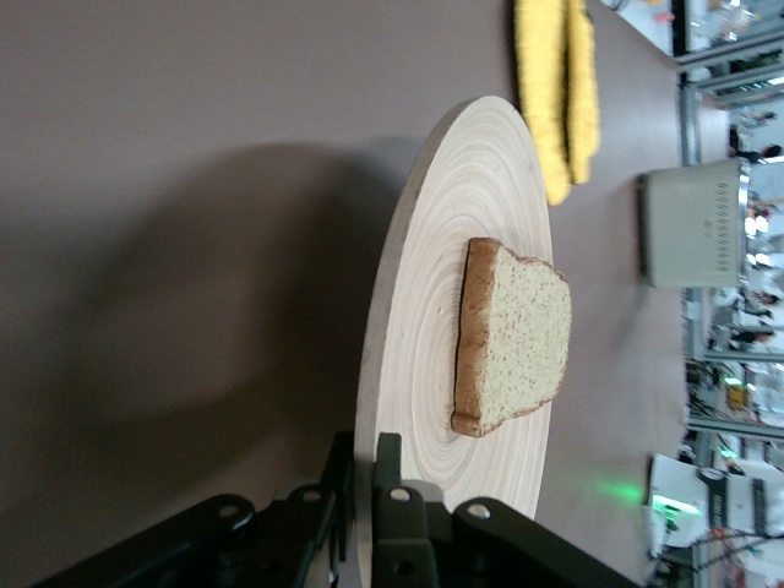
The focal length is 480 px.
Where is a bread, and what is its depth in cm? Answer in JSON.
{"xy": [516, 306], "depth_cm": 26.7}
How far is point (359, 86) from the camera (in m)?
0.291
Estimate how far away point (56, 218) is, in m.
0.164
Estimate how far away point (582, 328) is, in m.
0.658
